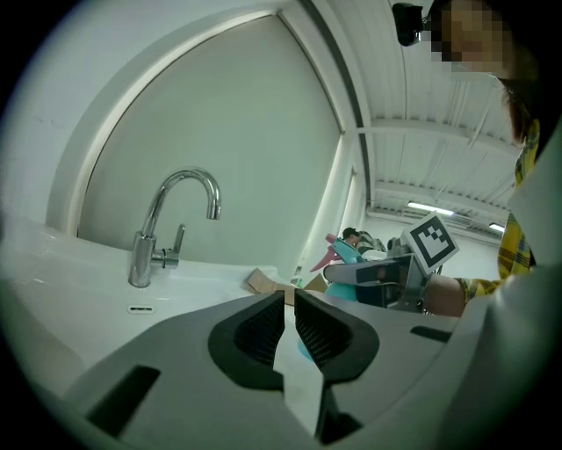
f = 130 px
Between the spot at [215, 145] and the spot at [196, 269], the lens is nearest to the spot at [196, 269].
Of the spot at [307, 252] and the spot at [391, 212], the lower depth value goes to the spot at [307, 252].
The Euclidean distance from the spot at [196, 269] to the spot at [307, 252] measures one hundred twenty-one centimetres.
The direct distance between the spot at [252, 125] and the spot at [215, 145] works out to twenty-four centimetres.
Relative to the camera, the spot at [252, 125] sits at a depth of fifty-seven centimetres.
